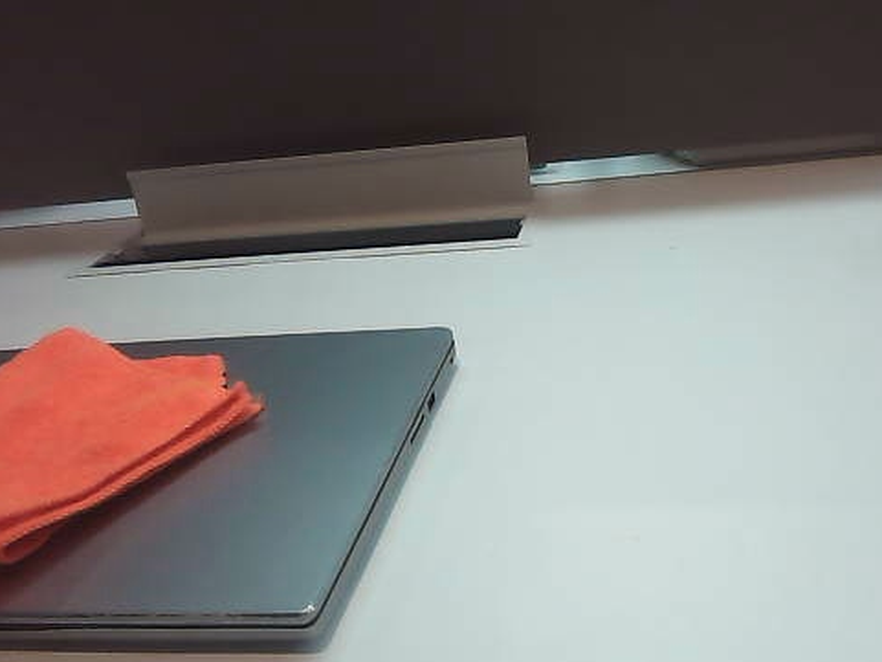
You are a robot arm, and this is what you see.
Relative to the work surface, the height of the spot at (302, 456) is 18 millimeters.
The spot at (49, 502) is 36 millimeters above the work surface.
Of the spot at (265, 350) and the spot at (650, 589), the spot at (650, 589) is lower.
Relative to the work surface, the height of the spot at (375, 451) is 18 millimeters.
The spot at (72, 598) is 17 millimeters above the work surface.
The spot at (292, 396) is 19 millimeters above the work surface.
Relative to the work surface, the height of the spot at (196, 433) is 29 millimeters.
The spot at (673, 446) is 0 millimeters above the work surface.
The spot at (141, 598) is 17 millimeters above the work surface.
